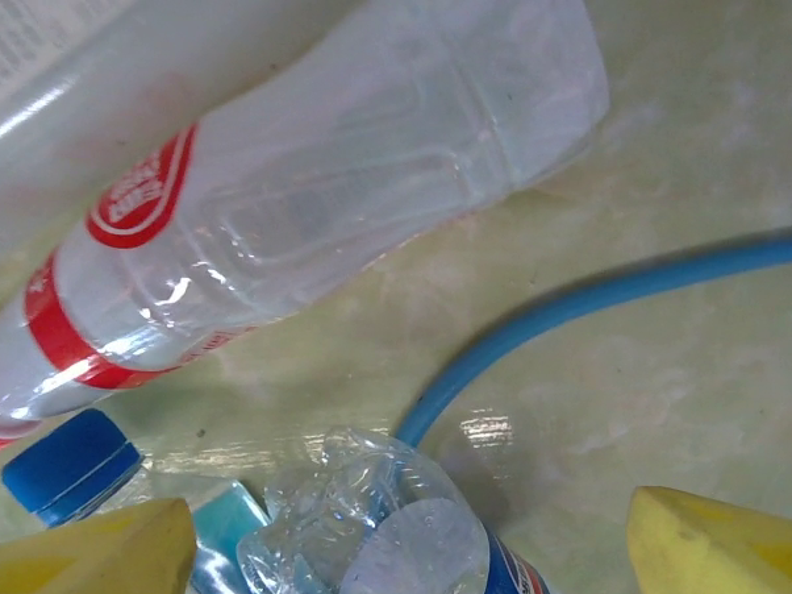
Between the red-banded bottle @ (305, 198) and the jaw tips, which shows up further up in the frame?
the red-banded bottle @ (305, 198)
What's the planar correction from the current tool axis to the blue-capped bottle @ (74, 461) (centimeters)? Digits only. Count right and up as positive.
[-9.3, -2.5]
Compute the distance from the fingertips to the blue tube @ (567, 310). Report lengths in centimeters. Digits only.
10.2
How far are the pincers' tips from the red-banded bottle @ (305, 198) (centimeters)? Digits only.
6.7
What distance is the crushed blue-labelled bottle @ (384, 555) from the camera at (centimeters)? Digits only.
13.2
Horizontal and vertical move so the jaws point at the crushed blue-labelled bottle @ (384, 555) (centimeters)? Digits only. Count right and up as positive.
[-0.6, -3.9]
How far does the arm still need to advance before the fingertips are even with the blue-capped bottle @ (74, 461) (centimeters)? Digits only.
4.3
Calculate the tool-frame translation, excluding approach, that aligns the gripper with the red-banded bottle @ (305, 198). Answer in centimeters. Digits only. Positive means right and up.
[-2.2, 4.9]
